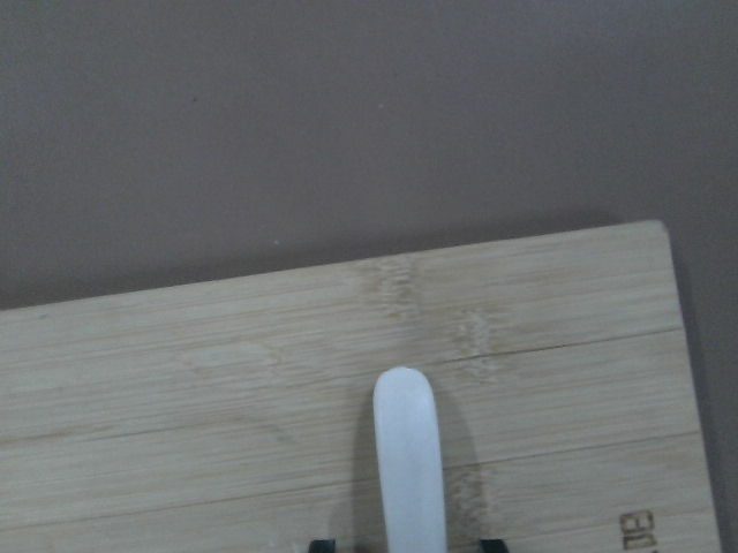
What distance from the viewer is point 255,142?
0.591 ft

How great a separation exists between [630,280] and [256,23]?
0.15 m

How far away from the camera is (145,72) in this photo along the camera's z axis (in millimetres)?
181

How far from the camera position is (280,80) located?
0.18m

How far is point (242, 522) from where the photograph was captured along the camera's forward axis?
15.5 centimetres

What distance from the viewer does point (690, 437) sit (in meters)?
0.16

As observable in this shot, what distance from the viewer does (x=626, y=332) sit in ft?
0.53

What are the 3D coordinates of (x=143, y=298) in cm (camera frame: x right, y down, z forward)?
(-6.7, 0.6, 16.0)

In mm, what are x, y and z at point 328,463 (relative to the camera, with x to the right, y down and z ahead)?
(-12, 54, 156)

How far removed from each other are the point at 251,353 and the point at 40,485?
72 mm

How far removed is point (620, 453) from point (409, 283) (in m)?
0.08

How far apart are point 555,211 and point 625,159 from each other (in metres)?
0.03

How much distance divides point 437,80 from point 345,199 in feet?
0.17

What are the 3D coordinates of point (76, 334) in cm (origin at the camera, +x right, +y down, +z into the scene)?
(-8.7, 1.6, 15.9)

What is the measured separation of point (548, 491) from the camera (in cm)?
15.6

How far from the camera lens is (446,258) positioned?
16.1cm

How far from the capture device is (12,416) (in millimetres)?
157

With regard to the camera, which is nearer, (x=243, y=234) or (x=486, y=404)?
(x=486, y=404)

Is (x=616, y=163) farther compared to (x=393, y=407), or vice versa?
(x=616, y=163)

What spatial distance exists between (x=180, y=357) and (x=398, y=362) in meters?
0.06
